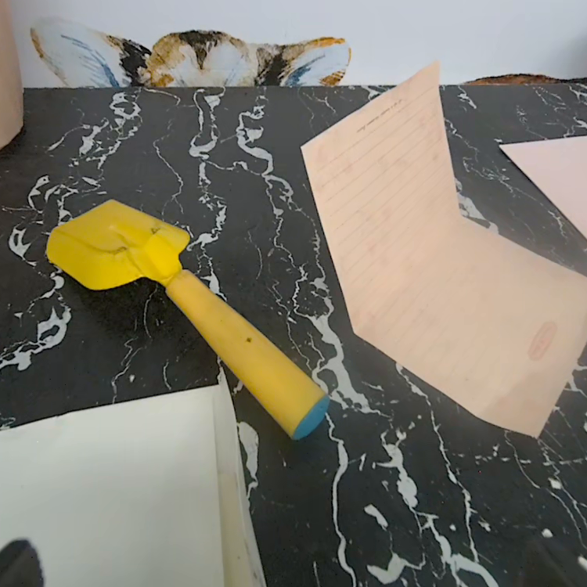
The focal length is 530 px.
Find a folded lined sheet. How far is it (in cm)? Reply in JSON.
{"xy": [436, 266], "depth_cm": 33.8}
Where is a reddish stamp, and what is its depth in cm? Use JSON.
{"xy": [541, 340], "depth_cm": 30.1}
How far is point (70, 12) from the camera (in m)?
0.449
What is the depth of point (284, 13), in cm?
47.5
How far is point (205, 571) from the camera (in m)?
0.208
